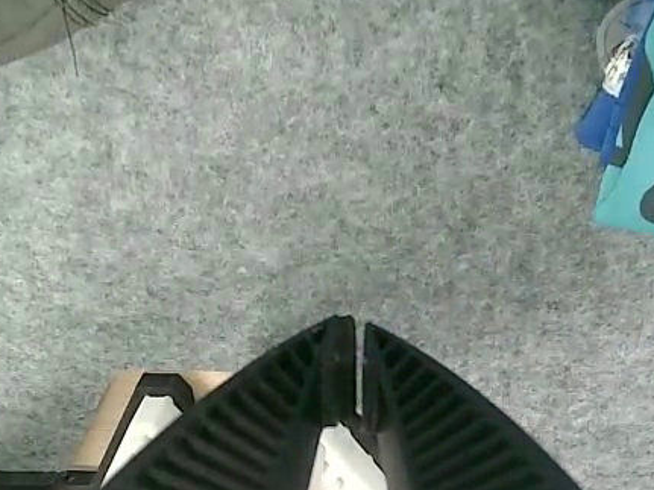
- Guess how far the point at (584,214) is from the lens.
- I'd estimate 19.7 cm.
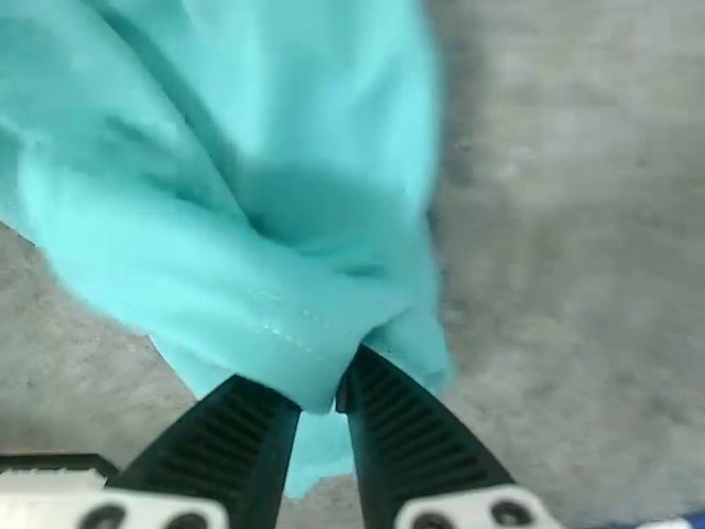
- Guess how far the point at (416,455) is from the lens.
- I'd estimate 9.0 cm.
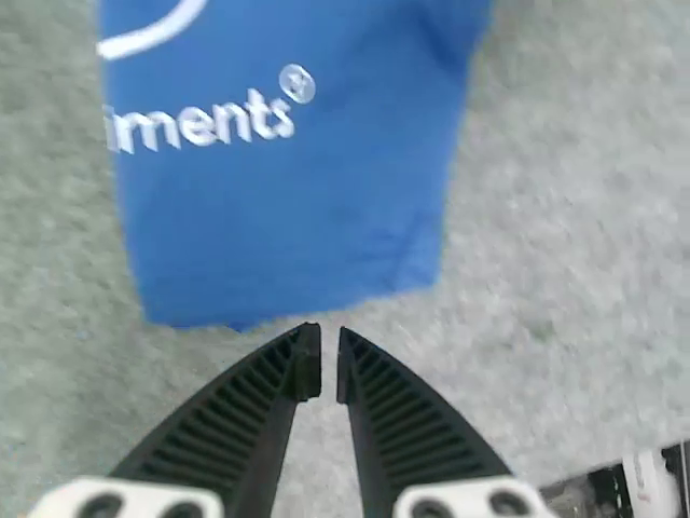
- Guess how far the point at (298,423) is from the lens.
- I'd estimate 26.2 cm.
